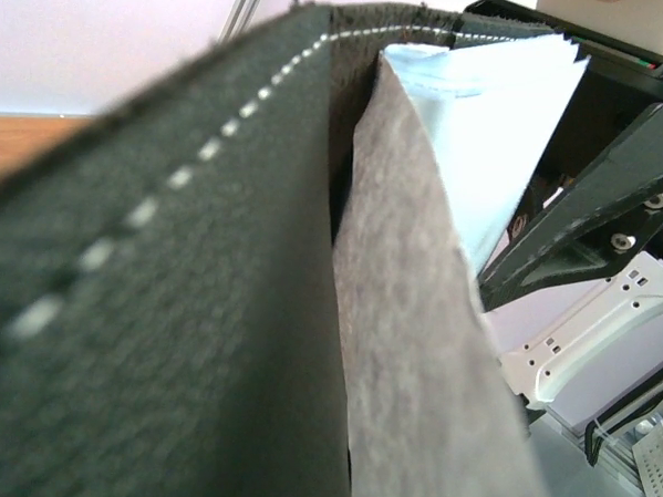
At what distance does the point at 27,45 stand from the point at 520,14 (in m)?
0.683

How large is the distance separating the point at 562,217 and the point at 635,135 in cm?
3.2

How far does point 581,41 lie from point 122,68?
0.777 m

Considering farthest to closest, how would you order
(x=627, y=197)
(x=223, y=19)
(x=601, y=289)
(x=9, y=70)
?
(x=223, y=19), (x=9, y=70), (x=601, y=289), (x=627, y=197)

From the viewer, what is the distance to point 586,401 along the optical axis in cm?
76.8

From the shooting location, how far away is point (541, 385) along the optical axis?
1.515 ft

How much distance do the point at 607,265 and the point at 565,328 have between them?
355 mm

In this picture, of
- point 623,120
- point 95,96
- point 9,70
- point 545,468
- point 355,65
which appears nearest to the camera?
point 355,65

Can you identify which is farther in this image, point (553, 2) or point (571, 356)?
point (571, 356)

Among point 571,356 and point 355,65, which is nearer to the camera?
point 355,65

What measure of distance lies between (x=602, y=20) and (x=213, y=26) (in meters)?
0.836

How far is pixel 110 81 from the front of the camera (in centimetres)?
73.9

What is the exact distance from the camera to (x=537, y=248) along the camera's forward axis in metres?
0.120

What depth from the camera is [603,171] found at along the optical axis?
0.120 m

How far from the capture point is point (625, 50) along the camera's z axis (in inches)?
5.66

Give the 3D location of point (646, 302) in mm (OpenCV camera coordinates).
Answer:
(305, 53, 413)

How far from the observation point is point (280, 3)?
2.706ft

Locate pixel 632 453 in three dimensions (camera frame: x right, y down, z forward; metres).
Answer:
(0.587, 0.399, 0.833)

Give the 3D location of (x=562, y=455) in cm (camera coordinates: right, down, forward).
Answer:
(38.1, 34.1, 70.5)

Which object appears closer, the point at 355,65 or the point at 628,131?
the point at 355,65

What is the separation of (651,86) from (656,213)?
0.131 feet

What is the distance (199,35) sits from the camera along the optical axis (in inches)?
32.56

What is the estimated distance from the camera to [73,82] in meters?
0.687
